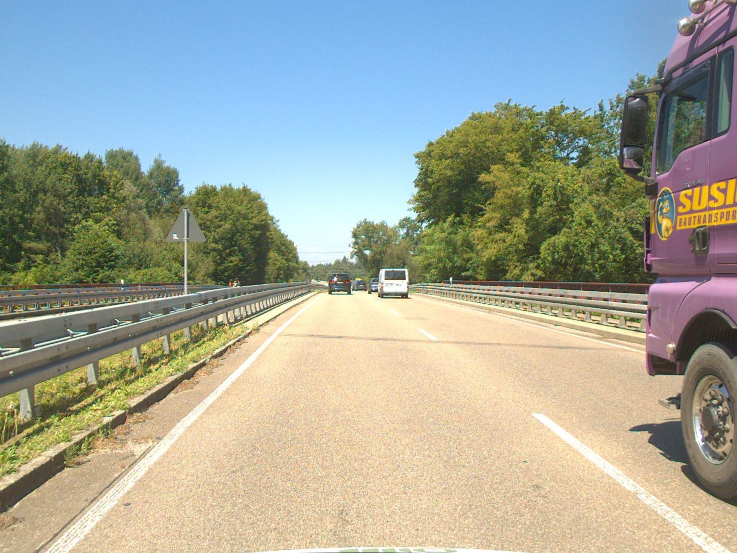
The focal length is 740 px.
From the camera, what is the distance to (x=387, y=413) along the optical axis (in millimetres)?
7848

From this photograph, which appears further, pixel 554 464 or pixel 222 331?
pixel 222 331

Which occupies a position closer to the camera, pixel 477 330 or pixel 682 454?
pixel 682 454

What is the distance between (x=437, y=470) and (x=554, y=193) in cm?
5220

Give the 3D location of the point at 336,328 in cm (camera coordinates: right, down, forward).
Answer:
(-77, 122, 1820)

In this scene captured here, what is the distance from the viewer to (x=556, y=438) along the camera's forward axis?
663 cm

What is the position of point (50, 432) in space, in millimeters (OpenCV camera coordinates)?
(-2681, 1256, 6258)

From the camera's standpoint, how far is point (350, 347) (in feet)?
45.8

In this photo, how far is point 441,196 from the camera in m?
63.1

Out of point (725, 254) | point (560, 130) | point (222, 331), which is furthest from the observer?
point (560, 130)

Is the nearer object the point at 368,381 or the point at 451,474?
the point at 451,474

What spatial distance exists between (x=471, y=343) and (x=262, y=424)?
8.13m

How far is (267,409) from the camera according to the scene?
8159 millimetres

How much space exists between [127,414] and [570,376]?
5954mm

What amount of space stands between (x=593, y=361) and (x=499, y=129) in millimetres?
48232

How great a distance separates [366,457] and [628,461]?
6.78 feet

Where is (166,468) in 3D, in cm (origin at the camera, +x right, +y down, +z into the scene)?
(-154, 140, 566)

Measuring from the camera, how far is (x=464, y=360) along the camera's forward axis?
39.7ft

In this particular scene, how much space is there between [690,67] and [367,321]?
53.0 ft

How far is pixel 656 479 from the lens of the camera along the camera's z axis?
5.33 meters

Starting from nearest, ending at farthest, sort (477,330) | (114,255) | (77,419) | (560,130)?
(77,419)
(477,330)
(560,130)
(114,255)

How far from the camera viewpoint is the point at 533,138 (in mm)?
59693

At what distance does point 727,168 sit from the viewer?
5.23 metres
